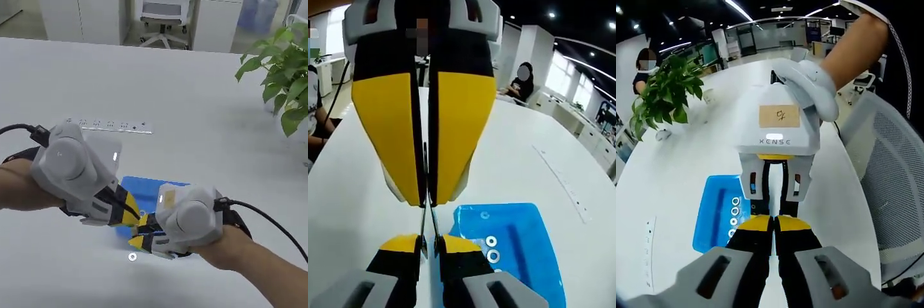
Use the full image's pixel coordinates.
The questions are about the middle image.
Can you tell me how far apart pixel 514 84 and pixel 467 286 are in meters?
2.482

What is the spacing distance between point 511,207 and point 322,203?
26.5cm

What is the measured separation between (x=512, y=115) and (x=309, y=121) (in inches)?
38.28

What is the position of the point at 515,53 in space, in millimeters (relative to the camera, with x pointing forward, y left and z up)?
(3563, -1625, 2757)

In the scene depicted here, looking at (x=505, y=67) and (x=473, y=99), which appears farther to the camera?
(x=505, y=67)

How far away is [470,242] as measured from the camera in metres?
0.088

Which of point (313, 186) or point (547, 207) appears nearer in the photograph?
point (313, 186)

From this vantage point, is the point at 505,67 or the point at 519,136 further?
the point at 505,67

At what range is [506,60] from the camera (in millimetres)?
3699

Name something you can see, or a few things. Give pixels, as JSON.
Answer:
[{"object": "tweezers", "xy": [424, 213]}]

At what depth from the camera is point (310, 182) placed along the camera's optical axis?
0.166 meters

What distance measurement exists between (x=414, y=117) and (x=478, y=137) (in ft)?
0.071

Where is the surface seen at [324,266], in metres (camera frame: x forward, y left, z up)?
(0.090, 0.150, -0.129)

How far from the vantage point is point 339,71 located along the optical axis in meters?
2.593

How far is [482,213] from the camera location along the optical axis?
0.577 ft

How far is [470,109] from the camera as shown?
4.9 centimetres

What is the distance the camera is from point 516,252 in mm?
184

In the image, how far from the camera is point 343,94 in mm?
2338
